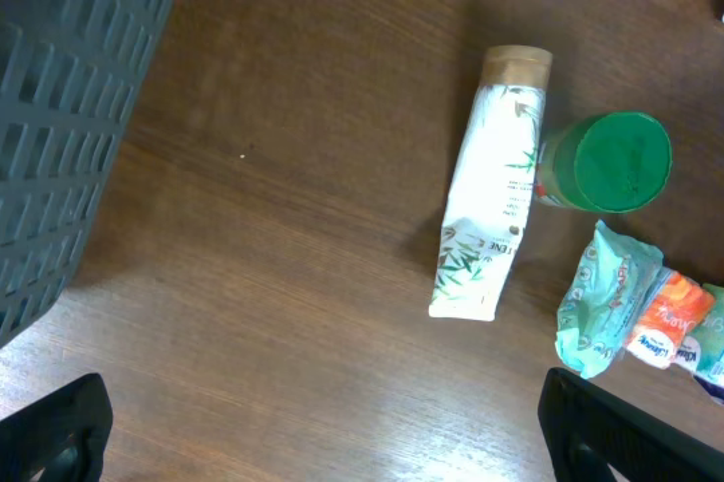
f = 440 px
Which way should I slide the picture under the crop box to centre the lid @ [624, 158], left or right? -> left
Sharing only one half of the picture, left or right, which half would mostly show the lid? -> right
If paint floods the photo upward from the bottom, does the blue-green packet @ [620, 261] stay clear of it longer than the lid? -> no
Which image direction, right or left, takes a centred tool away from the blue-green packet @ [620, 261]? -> left
